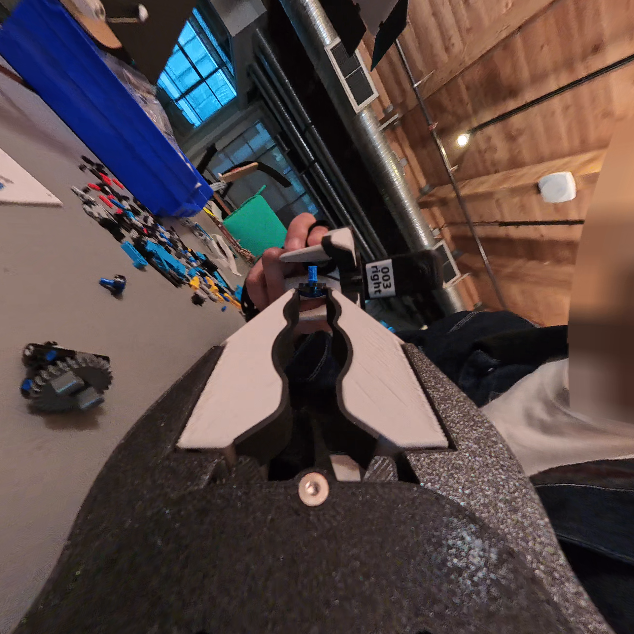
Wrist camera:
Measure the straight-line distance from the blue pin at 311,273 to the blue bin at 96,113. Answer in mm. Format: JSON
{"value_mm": 492}
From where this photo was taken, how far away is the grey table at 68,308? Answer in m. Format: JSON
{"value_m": 0.171}
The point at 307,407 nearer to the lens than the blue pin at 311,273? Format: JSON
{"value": false}
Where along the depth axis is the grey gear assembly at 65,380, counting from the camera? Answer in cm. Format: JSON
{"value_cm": 11.5}
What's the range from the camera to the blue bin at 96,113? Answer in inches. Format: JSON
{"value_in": 15.4}
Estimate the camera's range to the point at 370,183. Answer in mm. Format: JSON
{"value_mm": 4899}
